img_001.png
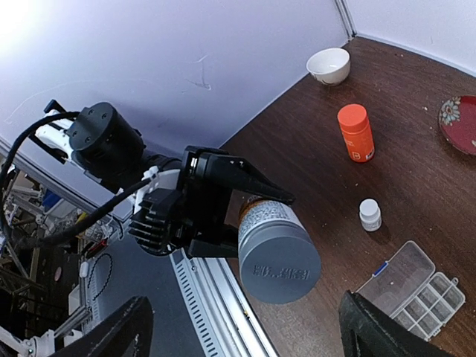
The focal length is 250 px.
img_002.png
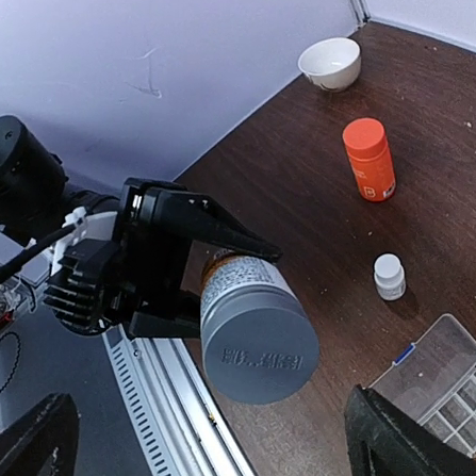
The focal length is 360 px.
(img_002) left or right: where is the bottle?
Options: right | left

right

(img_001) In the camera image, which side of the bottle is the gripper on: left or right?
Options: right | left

left

